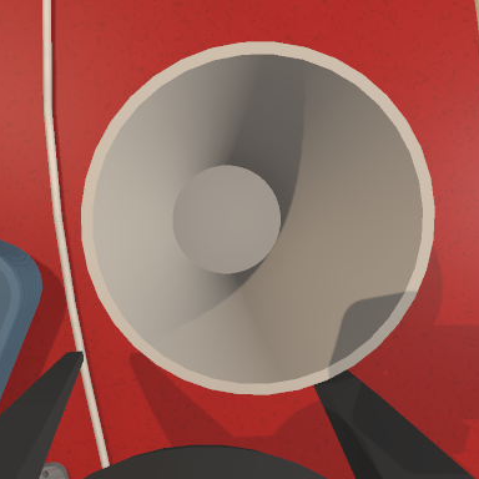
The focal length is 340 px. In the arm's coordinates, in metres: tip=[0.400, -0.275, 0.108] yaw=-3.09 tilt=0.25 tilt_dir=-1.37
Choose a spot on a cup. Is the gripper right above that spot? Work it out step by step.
Cup: pixel (257, 217)
Where the gripper would land: (192, 327)
Error right in the picture: about 0.036 m
Error up in the picture: about 0.060 m
Picture right, in the arm's axes = (cos(yaw), sin(yaw)) = (cos(-3.09), sin(-3.09)) = (-0.999, -0.052)
Picture up, in the arm's axes = (-sin(yaw), cos(yaw)) = (0.052, -0.999)
Move = error right * picture right + error up * picture up = 0.036 * (-0.999, -0.052) + 0.060 * (0.052, -0.999) = (-0.033, -0.062) m
Target = tip + move = (0.400, -0.275) + (-0.033, -0.062) = (0.367, -0.337) m
Length of the move = sqrt((-0.033)^2 + (-0.062)^2) = 0.070 m
Lined up (within 0.02 m)? 0.070 >= 0.02, so no
